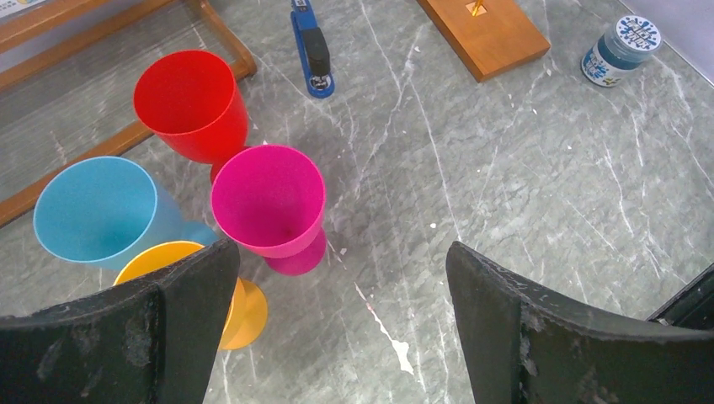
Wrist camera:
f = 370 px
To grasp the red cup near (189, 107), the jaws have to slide left.
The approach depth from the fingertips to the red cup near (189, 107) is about 21.2 centimetres.
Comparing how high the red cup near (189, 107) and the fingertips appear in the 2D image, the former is higher.
